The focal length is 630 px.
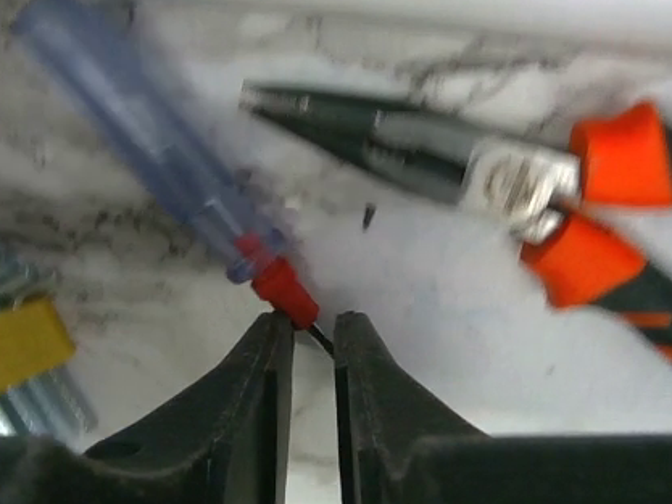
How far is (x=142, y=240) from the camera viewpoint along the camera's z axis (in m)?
0.154

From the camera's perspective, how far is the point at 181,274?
15.6 cm

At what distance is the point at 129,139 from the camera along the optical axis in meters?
0.134

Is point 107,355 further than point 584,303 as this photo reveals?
Yes

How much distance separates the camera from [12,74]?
14.3 centimetres

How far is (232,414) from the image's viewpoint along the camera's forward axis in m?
0.086

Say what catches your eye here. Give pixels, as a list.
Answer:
- clear blue screwdriver [136, 119]

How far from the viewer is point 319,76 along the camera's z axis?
5.30 inches

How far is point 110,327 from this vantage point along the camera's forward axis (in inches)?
6.48

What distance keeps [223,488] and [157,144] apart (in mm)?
85

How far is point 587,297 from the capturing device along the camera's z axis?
0.127 meters

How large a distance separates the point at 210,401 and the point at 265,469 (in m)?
0.020

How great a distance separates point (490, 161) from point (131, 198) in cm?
8.4

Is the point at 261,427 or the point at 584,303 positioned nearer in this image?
the point at 261,427

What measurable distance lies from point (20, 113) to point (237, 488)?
0.110 metres

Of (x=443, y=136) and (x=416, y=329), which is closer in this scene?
(x=443, y=136)

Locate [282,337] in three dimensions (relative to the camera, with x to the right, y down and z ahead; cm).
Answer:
(-1.1, 1.7, 13.0)

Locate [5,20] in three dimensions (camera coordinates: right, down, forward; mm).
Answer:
(-73, -51, 139)
